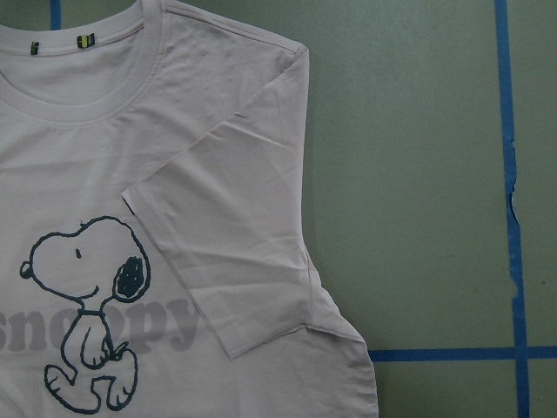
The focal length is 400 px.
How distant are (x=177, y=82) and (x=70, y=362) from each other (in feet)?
0.88

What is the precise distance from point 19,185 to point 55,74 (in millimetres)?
108

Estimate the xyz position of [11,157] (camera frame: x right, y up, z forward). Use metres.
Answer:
(-0.248, 0.047, 0.372)

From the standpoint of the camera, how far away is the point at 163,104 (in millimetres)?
363

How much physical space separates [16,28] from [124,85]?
4.84 inches

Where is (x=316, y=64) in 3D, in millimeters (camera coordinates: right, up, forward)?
(32, 126, 355)

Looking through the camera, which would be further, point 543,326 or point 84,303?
point 84,303

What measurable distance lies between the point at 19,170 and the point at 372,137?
12.67 inches

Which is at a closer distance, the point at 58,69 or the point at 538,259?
the point at 538,259

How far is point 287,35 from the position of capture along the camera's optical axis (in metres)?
0.36

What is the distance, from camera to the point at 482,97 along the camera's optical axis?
0.34m

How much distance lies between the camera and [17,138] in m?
0.37

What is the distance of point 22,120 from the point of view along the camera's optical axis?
373 millimetres

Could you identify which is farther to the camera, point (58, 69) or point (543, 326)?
point (58, 69)

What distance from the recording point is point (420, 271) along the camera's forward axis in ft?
1.11

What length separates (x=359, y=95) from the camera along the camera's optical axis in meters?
0.35

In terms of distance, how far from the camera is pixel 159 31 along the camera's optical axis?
367 millimetres

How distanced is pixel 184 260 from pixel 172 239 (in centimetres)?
2.2

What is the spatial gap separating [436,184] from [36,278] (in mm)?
364

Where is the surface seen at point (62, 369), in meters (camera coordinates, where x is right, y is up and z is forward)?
(-0.194, -0.144, 0.357)

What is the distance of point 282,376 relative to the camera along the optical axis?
343mm
